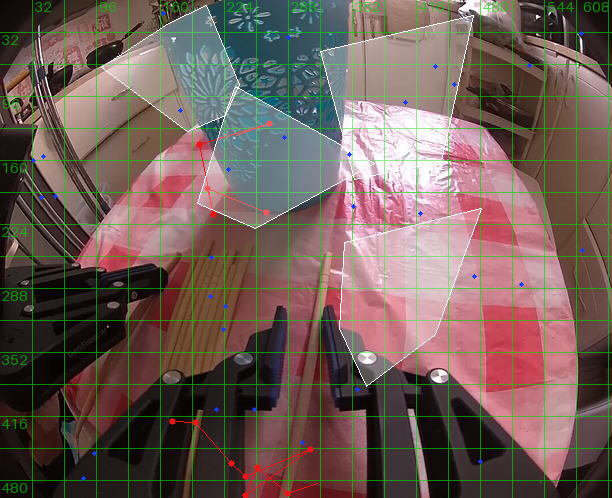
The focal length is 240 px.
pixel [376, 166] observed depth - 21.1 cm
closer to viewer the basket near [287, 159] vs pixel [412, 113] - the basket near [287, 159]
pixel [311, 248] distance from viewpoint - 16.1 cm
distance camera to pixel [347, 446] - 8.4 cm
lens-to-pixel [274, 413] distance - 10.0 cm
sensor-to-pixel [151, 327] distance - 13.4 cm
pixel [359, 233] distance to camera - 16.4 cm
